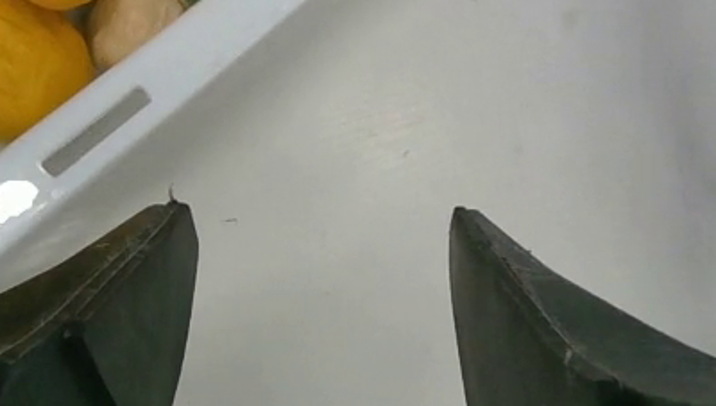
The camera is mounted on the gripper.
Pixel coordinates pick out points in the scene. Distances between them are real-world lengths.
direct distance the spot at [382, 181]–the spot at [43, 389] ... 35 cm
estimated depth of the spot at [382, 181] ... 43 cm
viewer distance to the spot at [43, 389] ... 8 cm
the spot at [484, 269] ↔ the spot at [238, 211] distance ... 29 cm
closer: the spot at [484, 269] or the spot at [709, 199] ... the spot at [484, 269]
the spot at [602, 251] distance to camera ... 48 cm
